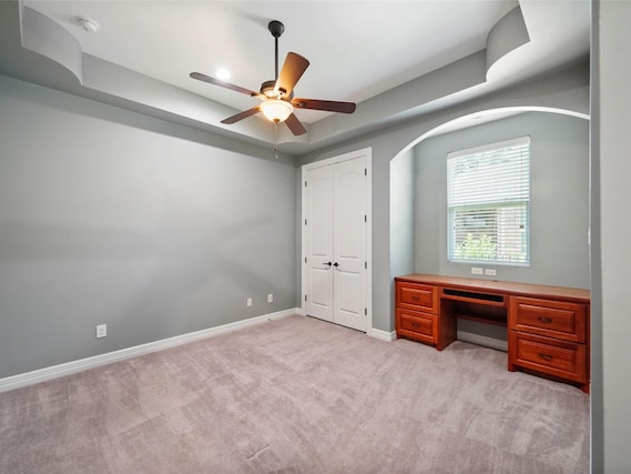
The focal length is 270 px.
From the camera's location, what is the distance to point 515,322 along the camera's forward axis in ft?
8.50

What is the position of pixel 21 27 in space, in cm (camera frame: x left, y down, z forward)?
(207, -148, 196)

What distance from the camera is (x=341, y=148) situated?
4090 mm

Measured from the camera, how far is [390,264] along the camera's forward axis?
3.48 metres

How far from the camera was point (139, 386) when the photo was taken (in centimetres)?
244

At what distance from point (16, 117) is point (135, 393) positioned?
104 inches

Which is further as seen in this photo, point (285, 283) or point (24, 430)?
point (285, 283)

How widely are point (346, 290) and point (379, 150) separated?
202 centimetres

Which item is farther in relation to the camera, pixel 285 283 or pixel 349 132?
pixel 285 283

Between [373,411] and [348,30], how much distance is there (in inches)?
121

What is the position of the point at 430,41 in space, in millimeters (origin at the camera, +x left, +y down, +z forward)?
(-1018, -1720, 2367)

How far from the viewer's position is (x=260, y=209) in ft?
14.0

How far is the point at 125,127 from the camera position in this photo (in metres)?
3.02

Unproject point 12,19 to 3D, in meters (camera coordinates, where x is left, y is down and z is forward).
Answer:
(2.03, -1.46, 1.86)

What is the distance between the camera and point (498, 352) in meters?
3.07

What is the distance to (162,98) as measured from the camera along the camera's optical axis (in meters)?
3.03

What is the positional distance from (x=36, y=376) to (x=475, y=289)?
4.30 meters

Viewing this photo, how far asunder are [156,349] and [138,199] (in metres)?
1.74

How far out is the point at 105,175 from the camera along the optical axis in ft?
9.50

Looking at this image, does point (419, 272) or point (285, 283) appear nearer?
point (419, 272)

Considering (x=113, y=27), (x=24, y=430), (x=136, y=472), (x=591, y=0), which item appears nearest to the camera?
(x=591, y=0)

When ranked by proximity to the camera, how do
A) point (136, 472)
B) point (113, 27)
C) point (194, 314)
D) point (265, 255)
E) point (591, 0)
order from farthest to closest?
point (265, 255) → point (194, 314) → point (113, 27) → point (136, 472) → point (591, 0)

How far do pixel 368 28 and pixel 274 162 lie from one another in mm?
2543
